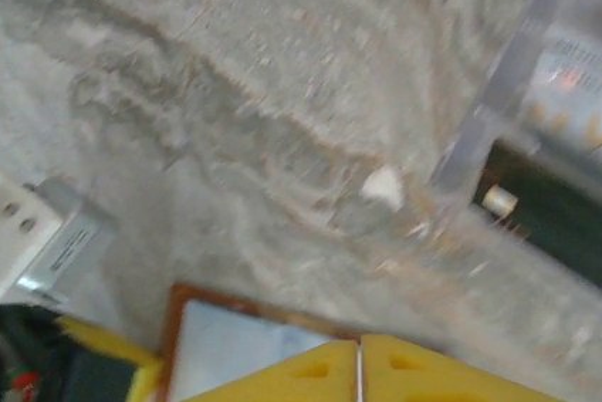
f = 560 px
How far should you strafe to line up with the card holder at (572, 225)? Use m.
The off-center distance of the card holder at (572, 225) from the gripper centerline is 0.076 m right.

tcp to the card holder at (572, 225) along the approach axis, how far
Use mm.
In the pointing direction, the distance still to close between the jaws and the card holder at (572, 225) is 94 mm.

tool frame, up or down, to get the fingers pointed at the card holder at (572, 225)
In the gripper's frame, pointing straight at the card holder at (572, 225) requires the gripper to move down.

